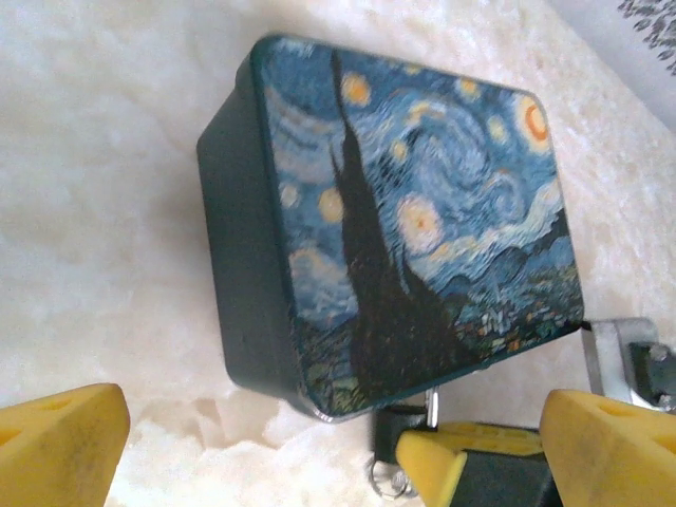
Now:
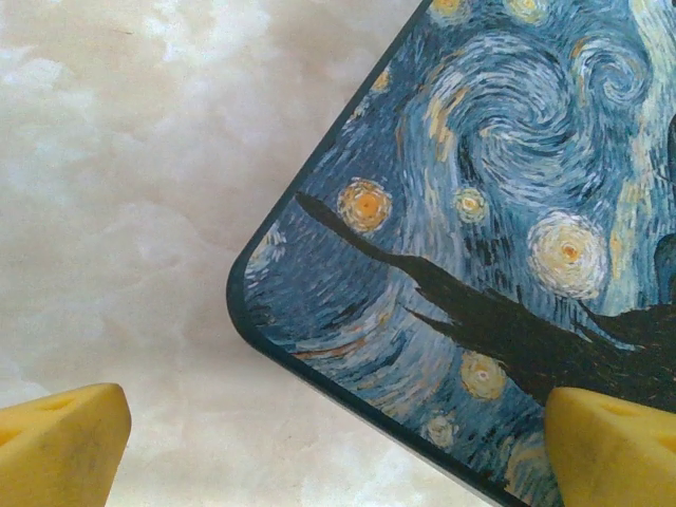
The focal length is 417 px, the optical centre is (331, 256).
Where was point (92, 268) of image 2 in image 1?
[63, 142]
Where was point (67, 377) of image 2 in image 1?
[27, 232]
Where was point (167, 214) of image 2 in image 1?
[140, 115]
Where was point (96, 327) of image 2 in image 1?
[61, 195]
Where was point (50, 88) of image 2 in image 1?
out of view
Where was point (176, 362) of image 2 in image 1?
[133, 241]
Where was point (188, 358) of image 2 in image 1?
[144, 239]
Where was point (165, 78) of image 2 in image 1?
out of view
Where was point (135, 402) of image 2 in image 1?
[92, 267]
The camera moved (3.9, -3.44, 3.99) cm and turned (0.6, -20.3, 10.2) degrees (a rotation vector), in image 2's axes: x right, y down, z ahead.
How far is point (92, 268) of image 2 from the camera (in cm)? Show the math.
Match in image 1: (63, 142)
Lens distortion: small
With the camera's turn undone = (63, 142) rotated by (-0.6, 20.3, -10.2) degrees = (226, 193)
Parallax in x = 226 − 92 = 134 px
Pixels from centre = 226 − 331 = -105 px
Depth = (focal length × move right − pixels from centre × move ahead) ÷ parallax = (417 × 3.9 − (-105) × 3.99) ÷ 134 = (1626.3 − (-418.95)) ÷ 134 = 2045.25 ÷ 134 = 15.3 cm
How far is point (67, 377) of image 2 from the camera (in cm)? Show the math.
Match in image 1: (27, 232)
Lens distortion: small
With the camera's turn undone = (27, 232) rotated by (-0.6, 20.3, -10.2) degrees = (213, 274)
Parallax in x = 213 − 67 = 146 px
Pixels from centre = 213 − 331 = -118 px
Depth = (focal length × move right − pixels from centre × move ahead) ÷ parallax = (417 × 3.9 − (-118) × 3.99) ÷ 146 = (1626.3 − (-470.82)) ÷ 146 = 2097.12 ÷ 146 = 14.4 cm
